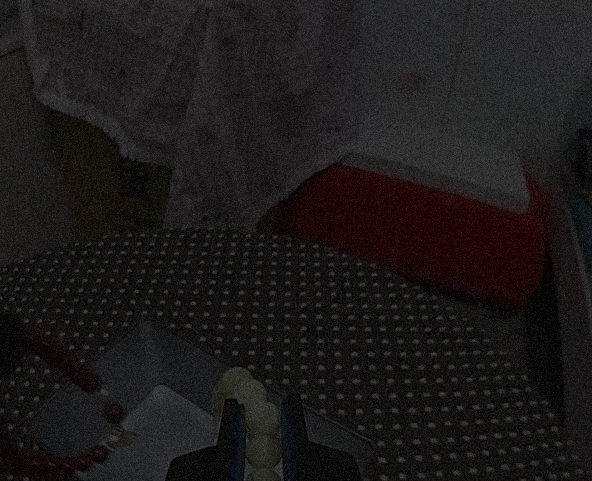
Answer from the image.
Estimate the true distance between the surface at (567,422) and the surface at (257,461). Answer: approx. 0.910 meters
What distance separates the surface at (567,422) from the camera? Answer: approx. 0.781 meters
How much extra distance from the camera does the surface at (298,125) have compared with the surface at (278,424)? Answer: approx. 1.036 meters
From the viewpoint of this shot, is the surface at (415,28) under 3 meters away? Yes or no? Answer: yes
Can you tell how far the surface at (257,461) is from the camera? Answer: approx. 0.114 meters
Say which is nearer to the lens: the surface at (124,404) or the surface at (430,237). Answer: the surface at (124,404)
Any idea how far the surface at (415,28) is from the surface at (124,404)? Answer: approx. 1.366 meters
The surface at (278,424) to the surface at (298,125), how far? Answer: approx. 1.088 meters
